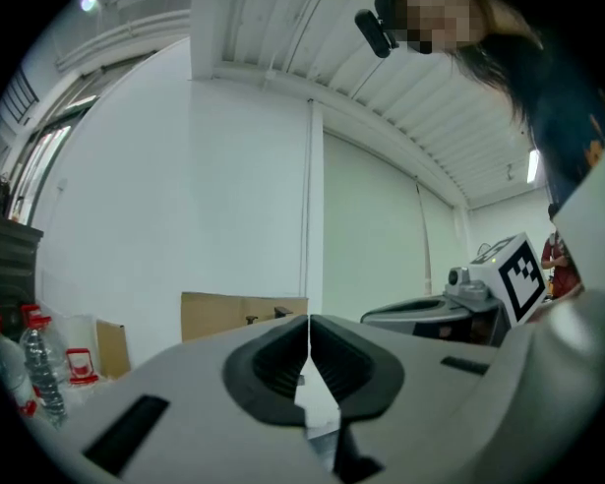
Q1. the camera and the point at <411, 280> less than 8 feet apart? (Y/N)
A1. Y

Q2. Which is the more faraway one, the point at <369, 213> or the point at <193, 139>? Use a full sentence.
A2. Of the point at <369, 213> and the point at <193, 139>, the one farther from the camera is the point at <369, 213>.

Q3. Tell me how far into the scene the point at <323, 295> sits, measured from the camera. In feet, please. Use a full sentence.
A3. From the viewpoint of this photo, the point at <323, 295> is 3.2 feet away.

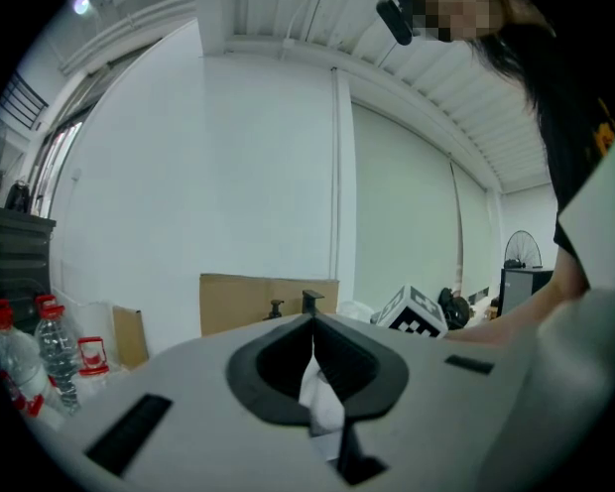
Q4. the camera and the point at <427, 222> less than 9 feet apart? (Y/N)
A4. Y

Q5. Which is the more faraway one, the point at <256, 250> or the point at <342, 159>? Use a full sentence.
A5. Of the point at <256, 250> and the point at <342, 159>, the one farther from the camera is the point at <342, 159>.

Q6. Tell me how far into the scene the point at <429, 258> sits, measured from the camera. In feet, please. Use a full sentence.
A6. From the viewpoint of this photo, the point at <429, 258> is 3.9 feet away.

